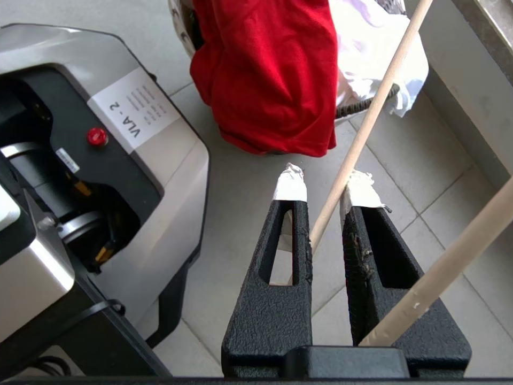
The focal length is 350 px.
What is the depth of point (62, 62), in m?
0.513
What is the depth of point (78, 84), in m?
0.515
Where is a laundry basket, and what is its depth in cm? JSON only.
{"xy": [186, 25], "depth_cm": 49.3}
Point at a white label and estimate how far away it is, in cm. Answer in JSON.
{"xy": [136, 108], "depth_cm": 52.7}
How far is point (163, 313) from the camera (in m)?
0.525
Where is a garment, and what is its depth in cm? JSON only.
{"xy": [264, 60], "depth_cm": 43.3}
